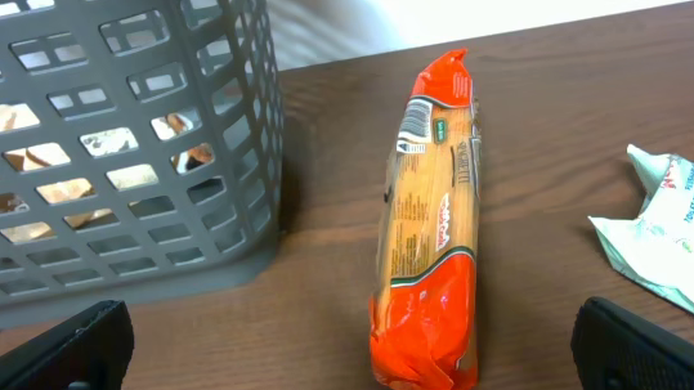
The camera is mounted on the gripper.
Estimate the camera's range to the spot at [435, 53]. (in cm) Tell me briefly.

Roughly 55.2cm.

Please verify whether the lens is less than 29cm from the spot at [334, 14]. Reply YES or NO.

NO

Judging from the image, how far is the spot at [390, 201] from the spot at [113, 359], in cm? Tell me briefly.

The distance is about 21.0cm.

